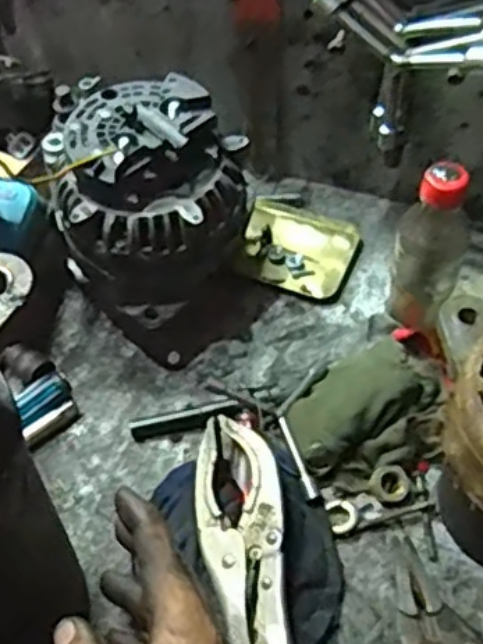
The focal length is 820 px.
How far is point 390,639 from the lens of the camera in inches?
22.75

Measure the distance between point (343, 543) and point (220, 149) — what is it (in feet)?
1.048

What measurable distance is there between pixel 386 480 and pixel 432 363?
106 millimetres

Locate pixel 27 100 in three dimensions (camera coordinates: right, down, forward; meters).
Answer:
(-0.210, -0.216, 0.791)

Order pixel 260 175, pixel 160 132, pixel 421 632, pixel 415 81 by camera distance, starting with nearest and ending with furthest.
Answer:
1. pixel 421 632
2. pixel 160 132
3. pixel 415 81
4. pixel 260 175

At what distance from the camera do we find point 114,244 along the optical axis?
626 millimetres

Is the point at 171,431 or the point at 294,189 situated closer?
the point at 171,431

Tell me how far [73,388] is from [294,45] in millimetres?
358

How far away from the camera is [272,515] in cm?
58.5

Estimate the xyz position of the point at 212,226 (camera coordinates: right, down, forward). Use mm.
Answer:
(-24, -76, 650)

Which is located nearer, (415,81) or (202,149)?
(202,149)

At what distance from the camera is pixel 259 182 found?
84.4 centimetres

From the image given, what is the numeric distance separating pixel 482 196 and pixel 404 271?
0.144 m

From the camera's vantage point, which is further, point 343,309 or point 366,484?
point 343,309

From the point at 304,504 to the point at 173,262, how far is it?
0.217 meters

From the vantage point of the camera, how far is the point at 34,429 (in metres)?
0.670

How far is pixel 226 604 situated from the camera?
1.861 feet

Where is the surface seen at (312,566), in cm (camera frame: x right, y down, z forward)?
(5.1, 17.9, 59.3)

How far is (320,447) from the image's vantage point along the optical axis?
0.636 metres

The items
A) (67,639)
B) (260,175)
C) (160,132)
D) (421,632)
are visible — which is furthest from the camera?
(260,175)

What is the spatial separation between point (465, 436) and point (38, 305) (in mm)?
405

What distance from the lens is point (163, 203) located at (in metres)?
0.629

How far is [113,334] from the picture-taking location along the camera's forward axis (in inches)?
29.27
